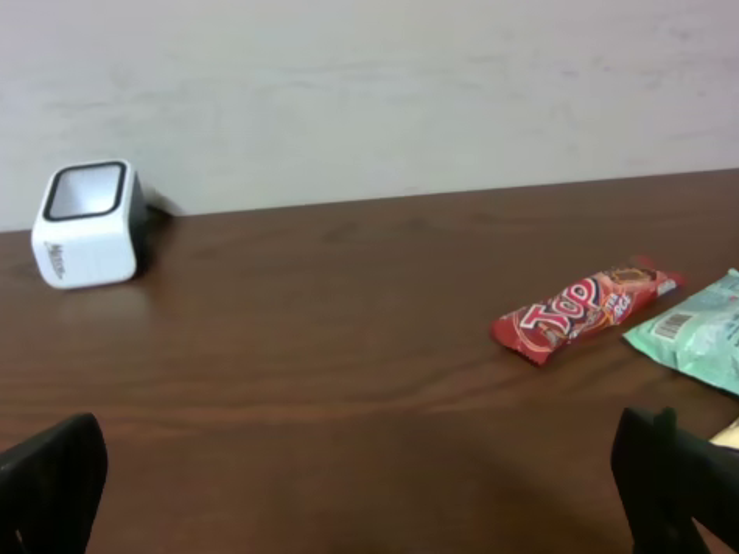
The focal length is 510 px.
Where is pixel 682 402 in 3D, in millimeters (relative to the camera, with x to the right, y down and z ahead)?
(192, 77, 316)

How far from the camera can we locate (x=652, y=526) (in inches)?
3.41

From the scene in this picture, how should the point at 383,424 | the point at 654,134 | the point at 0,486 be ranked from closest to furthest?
the point at 0,486 → the point at 383,424 → the point at 654,134

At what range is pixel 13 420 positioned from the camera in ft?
1.092

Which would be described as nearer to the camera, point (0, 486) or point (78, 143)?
point (0, 486)

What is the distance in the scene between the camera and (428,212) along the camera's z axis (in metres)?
0.572

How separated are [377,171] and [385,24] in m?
0.158

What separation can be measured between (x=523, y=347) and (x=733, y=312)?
143mm

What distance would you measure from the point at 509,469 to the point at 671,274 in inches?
9.67

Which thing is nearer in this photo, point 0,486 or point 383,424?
point 0,486

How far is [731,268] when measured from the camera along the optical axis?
17.34 inches

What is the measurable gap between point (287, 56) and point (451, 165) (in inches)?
8.77

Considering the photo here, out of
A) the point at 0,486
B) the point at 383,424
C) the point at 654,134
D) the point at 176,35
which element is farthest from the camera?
the point at 654,134

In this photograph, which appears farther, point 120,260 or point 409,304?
point 120,260

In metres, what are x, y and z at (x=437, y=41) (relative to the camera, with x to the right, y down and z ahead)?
(0.071, -0.247, 0.529)

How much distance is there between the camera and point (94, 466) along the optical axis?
8.9 cm

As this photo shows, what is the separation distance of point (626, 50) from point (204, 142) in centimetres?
47.2

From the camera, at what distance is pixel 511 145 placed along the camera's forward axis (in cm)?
59.5

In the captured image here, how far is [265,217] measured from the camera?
587 mm

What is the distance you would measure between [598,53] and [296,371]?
0.469m

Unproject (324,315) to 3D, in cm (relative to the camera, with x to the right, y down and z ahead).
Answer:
(-3.8, 3.1, 41.5)

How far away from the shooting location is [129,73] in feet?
1.701

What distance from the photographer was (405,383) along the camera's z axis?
13.49 inches
